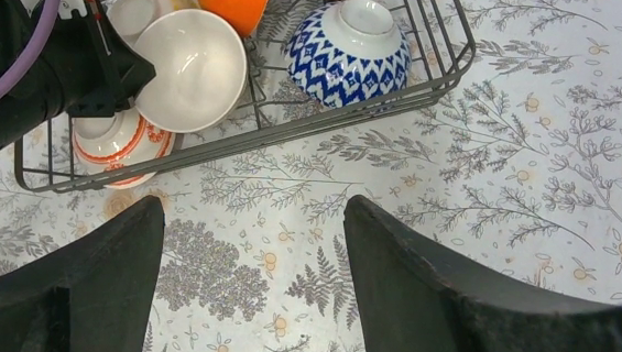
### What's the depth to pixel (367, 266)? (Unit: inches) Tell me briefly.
Pixel (367, 266) sits 4.9 inches from the camera.

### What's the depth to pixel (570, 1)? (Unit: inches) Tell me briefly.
Pixel (570, 1) sits 18.6 inches from the camera.

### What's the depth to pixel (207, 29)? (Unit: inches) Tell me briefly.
Pixel (207, 29) sits 17.2 inches from the camera.

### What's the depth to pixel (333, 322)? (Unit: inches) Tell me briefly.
Pixel (333, 322) sits 17.4 inches from the camera.

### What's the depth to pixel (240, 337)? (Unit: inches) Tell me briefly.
Pixel (240, 337) sits 17.7 inches from the camera.

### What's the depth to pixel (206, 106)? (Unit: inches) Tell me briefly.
Pixel (206, 106) sits 17.3 inches from the camera.

